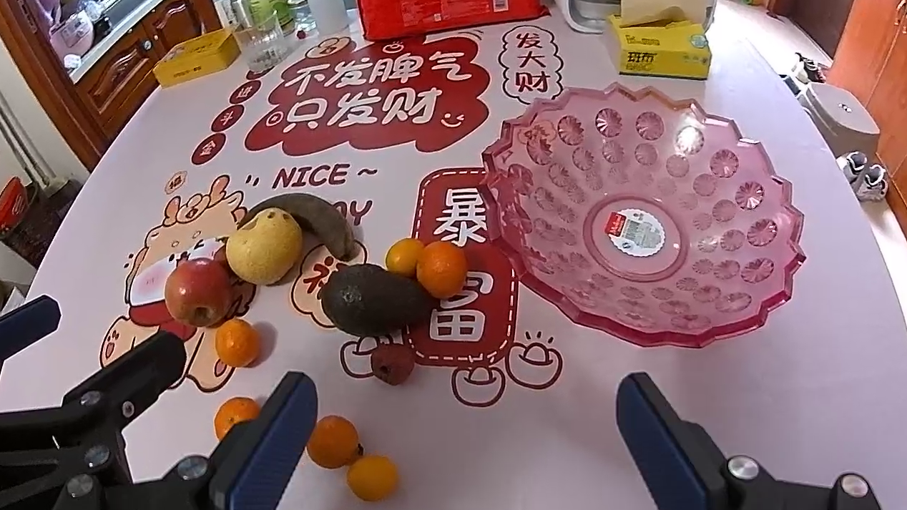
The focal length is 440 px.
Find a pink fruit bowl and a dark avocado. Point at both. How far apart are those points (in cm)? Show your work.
Pink fruit bowl: pixel (657, 225), depth ≈ 37.4 cm
Dark avocado: pixel (367, 300), depth ≈ 31.6 cm
Offset in the image plane ≈ 25.6 cm
Depth offset = 37.4 - 31.6 = 5.8 cm
Total distance = sqrt(offset in the image plane^2 + depth offset^2) = sqrt(25.6^2 + 5.8^2) = 26.2 cm
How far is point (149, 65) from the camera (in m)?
1.313
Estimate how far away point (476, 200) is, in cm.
41.6
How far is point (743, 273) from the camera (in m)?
0.302
